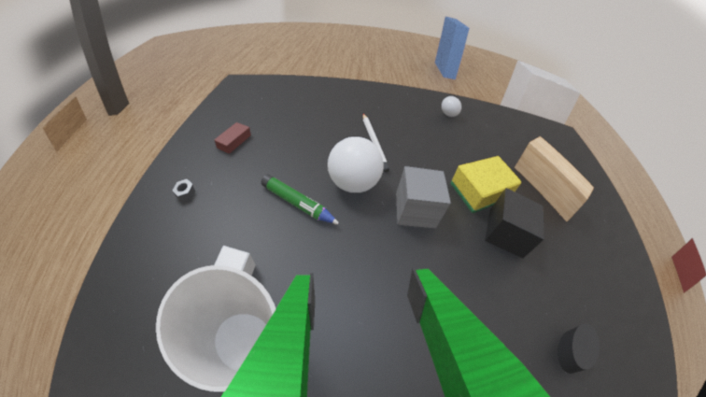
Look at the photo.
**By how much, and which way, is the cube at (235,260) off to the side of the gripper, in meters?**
Best guess: 0.100 meters to the left.

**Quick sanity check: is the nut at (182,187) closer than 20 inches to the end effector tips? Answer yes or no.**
yes

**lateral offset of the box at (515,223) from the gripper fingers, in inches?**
Roughly 7.7 inches to the right for the box at (515,223).

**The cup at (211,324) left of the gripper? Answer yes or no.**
yes

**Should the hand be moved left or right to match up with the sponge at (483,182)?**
Right, no doubt.

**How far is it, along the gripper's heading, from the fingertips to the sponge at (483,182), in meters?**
0.212 meters in the pointing direction.

